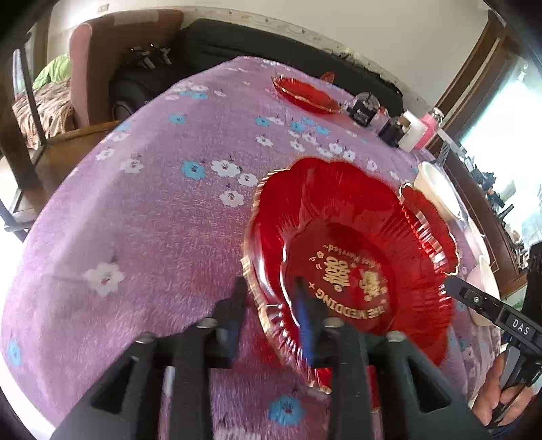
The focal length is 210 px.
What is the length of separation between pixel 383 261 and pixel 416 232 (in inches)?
2.04

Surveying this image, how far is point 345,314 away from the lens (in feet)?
0.487

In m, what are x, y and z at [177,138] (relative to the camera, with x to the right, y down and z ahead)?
(-0.094, -0.090, 0.182)

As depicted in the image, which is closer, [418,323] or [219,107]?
[418,323]

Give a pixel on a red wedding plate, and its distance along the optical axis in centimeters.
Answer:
[351,249], 18.9 centimeters

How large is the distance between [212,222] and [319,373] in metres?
0.121

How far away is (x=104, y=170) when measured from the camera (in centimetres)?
13.2

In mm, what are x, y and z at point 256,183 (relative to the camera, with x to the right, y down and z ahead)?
(-13, -42, 192)

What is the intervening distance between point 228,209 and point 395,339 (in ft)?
0.467

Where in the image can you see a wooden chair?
(76, 151)

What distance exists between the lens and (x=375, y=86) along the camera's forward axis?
117.2cm

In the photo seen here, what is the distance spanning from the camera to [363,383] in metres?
0.044

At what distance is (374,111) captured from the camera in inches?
16.49

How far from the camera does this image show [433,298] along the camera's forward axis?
0.150m

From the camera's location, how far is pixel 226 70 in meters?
0.361

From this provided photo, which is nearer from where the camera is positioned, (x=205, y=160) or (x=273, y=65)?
(x=205, y=160)

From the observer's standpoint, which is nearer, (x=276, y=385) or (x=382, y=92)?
(x=276, y=385)

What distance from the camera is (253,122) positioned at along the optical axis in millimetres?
257

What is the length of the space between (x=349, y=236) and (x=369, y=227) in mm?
29
